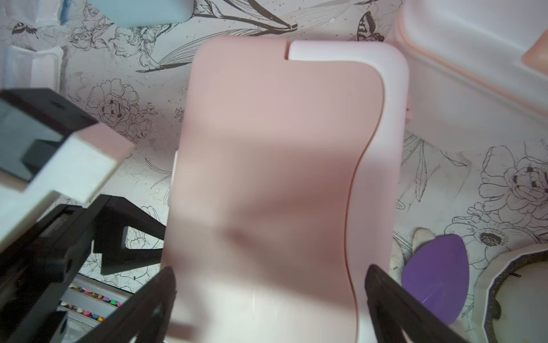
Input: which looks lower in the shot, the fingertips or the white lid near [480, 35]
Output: the fingertips
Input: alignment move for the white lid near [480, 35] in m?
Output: right: 0.130 m, up: 0.103 m
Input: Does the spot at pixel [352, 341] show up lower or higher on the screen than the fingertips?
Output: lower
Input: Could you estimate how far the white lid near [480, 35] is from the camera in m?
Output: 0.120 m
